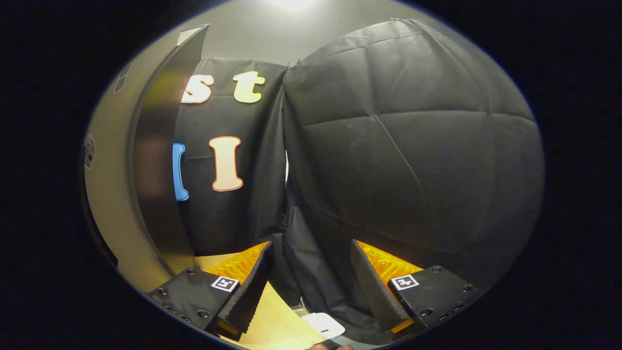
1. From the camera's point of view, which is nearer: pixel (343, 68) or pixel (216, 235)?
pixel (343, 68)
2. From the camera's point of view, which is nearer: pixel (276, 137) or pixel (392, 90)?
pixel (392, 90)
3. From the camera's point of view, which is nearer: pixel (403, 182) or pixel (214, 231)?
pixel (403, 182)
